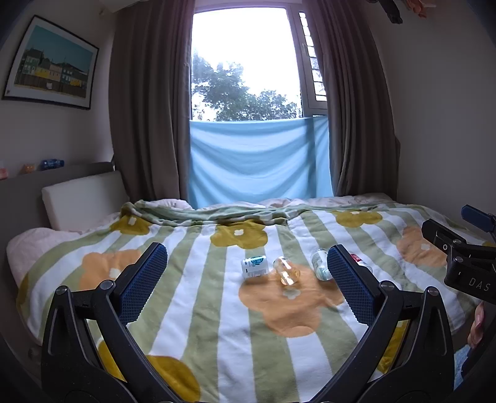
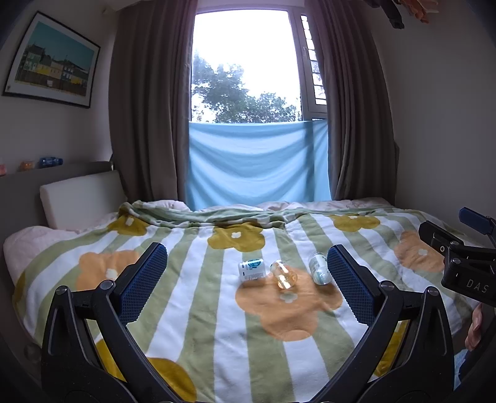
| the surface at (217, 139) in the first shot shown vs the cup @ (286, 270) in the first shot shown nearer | The cup @ (286, 270) in the first shot shown |
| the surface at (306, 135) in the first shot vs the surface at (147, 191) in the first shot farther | The surface at (306, 135) in the first shot |
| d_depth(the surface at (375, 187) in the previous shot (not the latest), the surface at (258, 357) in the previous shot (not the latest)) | 102 cm |
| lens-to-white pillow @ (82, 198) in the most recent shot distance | 75 cm |
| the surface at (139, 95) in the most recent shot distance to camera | 93 cm |
